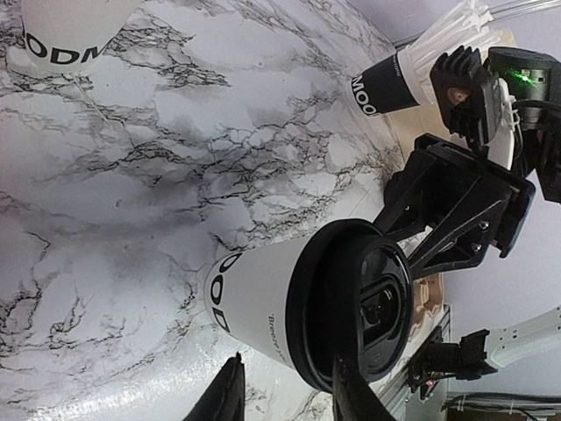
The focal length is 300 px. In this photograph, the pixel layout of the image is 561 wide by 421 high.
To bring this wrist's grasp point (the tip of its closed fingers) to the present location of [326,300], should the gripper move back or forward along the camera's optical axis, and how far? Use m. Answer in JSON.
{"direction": "forward", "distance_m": 0.027}

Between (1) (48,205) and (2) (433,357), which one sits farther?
(2) (433,357)

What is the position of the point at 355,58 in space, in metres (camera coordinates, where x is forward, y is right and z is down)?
(0.450, 0.119, -0.271)

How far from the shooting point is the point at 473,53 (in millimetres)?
119

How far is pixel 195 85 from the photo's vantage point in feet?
0.706

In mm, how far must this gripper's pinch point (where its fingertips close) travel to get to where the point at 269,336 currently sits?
36

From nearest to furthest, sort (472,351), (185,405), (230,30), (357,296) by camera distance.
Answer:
(357,296) < (185,405) < (230,30) < (472,351)

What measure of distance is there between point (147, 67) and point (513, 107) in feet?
0.925

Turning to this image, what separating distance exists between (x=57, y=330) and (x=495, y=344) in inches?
22.84

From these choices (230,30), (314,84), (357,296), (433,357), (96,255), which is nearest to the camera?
(357,296)

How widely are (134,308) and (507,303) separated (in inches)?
30.87

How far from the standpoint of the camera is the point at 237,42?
0.835ft

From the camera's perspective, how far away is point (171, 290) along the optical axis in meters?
0.182

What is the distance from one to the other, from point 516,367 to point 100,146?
3.014 ft

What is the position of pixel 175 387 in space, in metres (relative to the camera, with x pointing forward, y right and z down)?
(0.169, -0.075, 0.116)

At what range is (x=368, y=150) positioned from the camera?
0.417 m

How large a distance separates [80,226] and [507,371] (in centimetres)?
90.5

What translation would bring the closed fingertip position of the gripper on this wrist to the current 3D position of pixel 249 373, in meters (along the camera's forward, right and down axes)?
(0.122, -0.030, 0.073)

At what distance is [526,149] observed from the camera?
0.192 m

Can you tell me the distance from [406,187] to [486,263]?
0.616 meters

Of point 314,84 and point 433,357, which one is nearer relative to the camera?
point 314,84

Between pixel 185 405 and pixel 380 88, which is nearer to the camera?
pixel 185 405

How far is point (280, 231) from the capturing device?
0.263m

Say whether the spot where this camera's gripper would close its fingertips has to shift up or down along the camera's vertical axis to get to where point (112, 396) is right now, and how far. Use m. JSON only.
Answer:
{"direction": "down", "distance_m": 0.057}

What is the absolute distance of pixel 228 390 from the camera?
0.070 m

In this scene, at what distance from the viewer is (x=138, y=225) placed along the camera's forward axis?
0.172 metres

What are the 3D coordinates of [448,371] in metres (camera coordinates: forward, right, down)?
(0.451, 0.308, 0.293)
